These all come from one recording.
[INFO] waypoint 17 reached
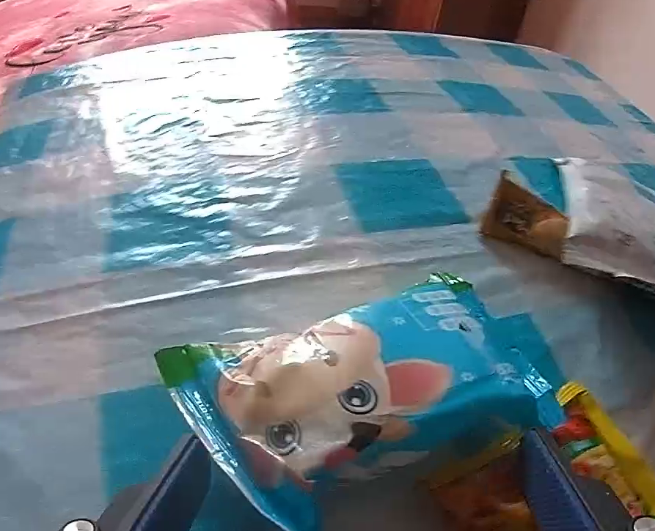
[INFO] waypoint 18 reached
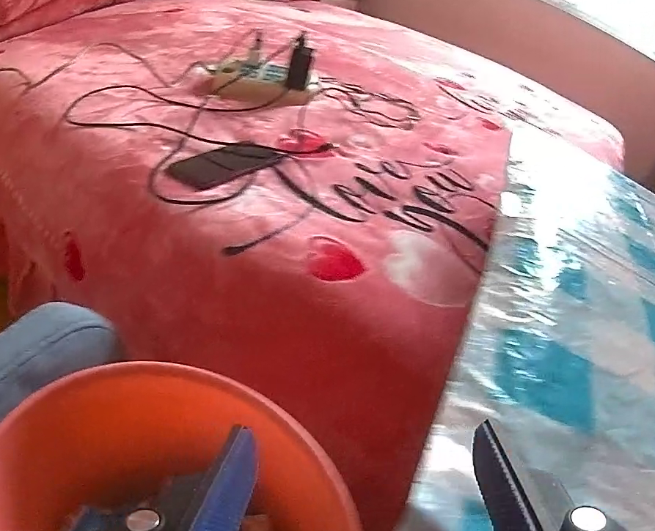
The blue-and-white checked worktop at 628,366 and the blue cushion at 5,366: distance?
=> 40.7 cm
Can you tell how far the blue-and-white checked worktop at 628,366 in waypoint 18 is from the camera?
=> 22.1 cm
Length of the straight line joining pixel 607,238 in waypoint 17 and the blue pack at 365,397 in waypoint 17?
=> 12.7 cm
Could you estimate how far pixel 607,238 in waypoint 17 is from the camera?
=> 15.7 cm
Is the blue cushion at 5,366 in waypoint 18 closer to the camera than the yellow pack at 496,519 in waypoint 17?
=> No
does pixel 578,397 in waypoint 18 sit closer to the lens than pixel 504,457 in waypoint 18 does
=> No
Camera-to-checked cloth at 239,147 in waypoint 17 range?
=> 24.1 cm
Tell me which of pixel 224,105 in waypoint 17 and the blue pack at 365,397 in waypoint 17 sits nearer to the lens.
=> The blue pack at 365,397 in waypoint 17
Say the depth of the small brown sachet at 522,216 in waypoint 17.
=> 19.8 cm
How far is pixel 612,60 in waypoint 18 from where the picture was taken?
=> 205.6 cm
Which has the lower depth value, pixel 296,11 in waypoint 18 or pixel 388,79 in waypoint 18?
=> Pixel 388,79 in waypoint 18
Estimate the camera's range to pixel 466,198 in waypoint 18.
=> 54.8 cm
